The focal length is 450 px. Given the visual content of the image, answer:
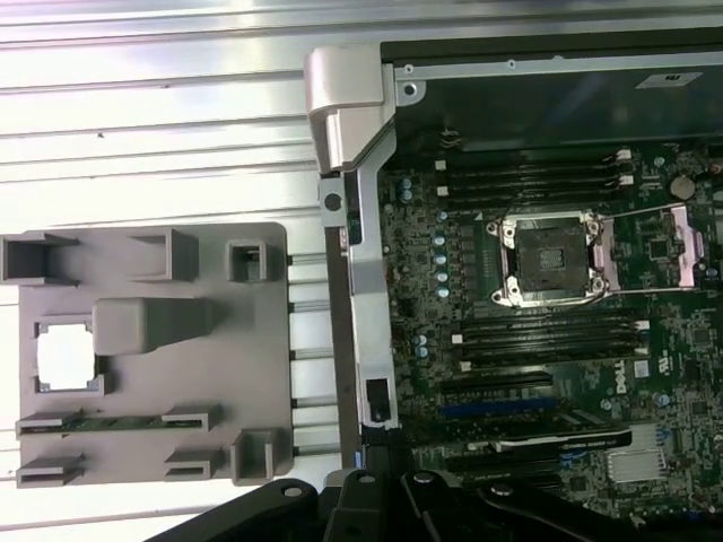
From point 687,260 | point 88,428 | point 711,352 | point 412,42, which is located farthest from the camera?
point 711,352

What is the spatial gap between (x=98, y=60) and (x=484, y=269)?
1.212 feet

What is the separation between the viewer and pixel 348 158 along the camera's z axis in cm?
21.3

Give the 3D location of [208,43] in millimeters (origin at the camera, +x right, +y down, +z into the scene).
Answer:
(-130, -201, 380)

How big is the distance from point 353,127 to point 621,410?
12.53 inches

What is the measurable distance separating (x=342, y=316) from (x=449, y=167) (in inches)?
5.82

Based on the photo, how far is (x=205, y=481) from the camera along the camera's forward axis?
0.36m

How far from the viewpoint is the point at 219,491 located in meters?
0.36

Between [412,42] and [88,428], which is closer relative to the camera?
[412,42]

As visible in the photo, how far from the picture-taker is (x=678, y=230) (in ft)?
1.02

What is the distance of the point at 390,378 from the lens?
0.677 feet

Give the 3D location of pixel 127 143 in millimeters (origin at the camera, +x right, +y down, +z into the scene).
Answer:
(-197, -113, 376)

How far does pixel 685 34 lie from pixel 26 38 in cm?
47.7

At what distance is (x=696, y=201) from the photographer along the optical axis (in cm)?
36.9

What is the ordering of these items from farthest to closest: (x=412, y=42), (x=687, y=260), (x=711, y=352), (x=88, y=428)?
(x=711, y=352)
(x=88, y=428)
(x=687, y=260)
(x=412, y=42)

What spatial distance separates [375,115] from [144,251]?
0.806 feet

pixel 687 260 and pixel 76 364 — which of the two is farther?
pixel 76 364

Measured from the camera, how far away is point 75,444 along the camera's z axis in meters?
0.36

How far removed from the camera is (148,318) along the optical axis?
0.23m

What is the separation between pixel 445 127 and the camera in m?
0.31

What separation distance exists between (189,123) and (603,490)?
0.46 metres

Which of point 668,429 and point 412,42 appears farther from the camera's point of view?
point 668,429

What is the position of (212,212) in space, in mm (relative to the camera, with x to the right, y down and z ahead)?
(-123, -54, 376)
